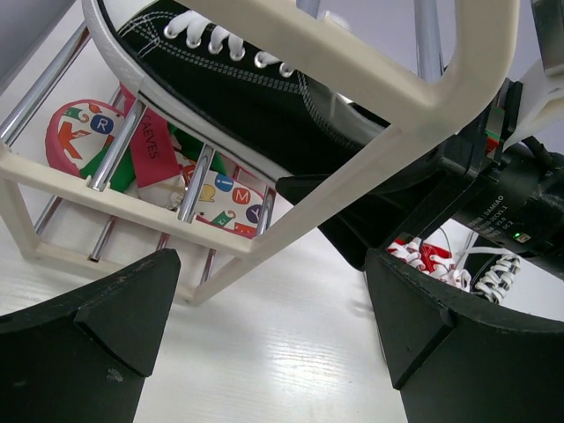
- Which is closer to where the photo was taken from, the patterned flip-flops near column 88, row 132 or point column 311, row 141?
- point column 311, row 141
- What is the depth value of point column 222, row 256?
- approx. 0.427 m
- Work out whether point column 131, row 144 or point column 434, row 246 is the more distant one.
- point column 434, row 246
